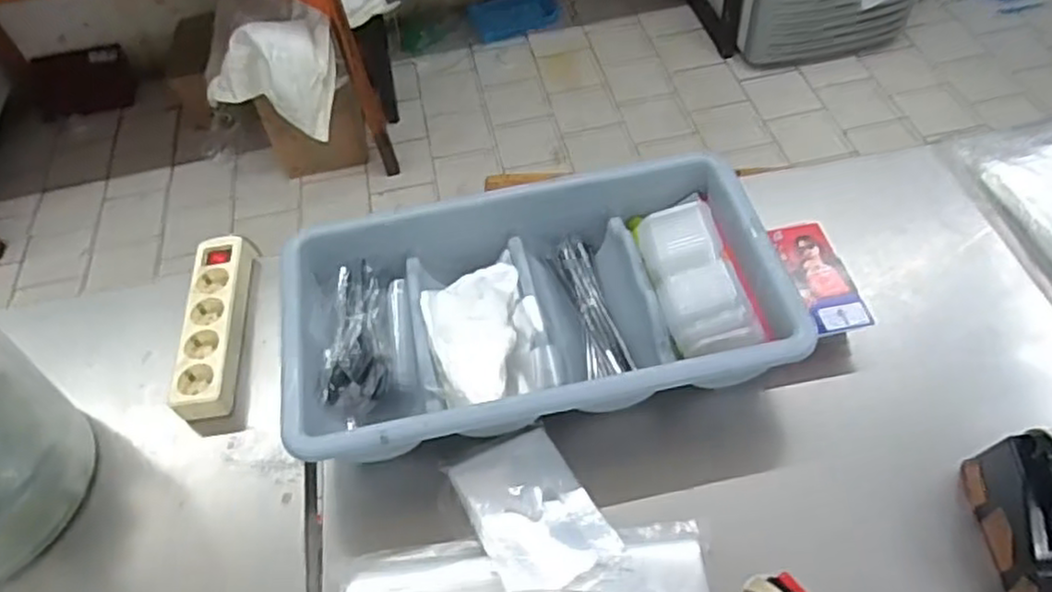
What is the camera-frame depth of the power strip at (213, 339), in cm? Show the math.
Edges: (228, 235), (197, 420)
Real span across the line of sight ≈ 21.2 cm
Span in the image = √((228 - 197)² + (420 - 235)²) = 188 px
Focal length ≈ 720 px
Depth = focal length · real span / span in the image = 720 · 21.2 / 188 = 81.2 cm
